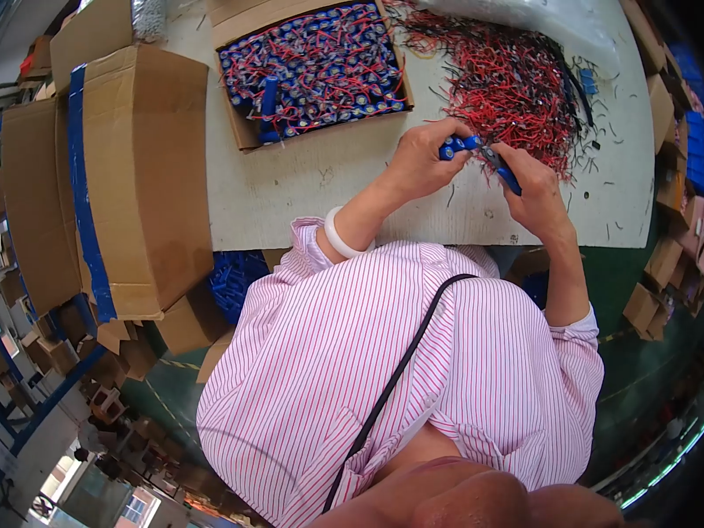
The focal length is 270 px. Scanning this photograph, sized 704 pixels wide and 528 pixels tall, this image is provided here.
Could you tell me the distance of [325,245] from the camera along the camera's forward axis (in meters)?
0.33

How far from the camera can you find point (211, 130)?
336 mm

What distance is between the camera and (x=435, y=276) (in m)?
0.26

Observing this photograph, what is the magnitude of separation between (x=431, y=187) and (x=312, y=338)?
0.19m

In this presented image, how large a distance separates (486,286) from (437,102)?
23.9 centimetres

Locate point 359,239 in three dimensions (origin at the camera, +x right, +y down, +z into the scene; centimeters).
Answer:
(0.9, -2.9, 32.9)

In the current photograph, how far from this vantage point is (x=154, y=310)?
27.7 centimetres

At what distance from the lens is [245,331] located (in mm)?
233

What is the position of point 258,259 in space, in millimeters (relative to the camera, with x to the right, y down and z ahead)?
(-237, -10, 668)

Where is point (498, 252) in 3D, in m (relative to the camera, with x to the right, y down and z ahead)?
(0.294, -0.023, 0.488)

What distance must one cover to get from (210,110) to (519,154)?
422mm

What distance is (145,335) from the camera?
1.76 meters

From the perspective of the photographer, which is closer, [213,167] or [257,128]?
[257,128]

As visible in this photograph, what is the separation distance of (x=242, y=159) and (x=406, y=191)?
0.796 feet

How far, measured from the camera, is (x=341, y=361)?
0.691ft

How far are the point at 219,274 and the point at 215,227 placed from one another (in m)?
0.36

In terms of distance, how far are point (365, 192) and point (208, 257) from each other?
0.28 m

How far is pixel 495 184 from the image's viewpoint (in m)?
0.34

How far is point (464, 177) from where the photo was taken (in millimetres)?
339
